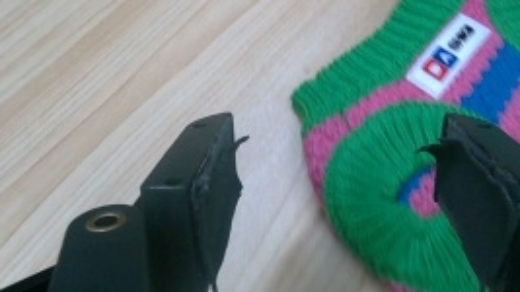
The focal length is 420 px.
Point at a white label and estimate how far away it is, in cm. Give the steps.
Pixel: (433, 74)
Edge pixels: (433, 42), (462, 65)
Span in the image = sqrt((462 - 433)^2 + (65 - 42)^2) = 37 px
Physical span: about 1.4 cm
Depth = focal length * physical span / span in the image = 420 * 1.4 / 37 = 15.9 cm
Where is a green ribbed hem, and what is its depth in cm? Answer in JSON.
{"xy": [374, 63], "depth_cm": 16.1}
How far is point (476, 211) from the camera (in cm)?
8.6
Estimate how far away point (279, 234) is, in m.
0.139
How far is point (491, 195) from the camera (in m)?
0.080
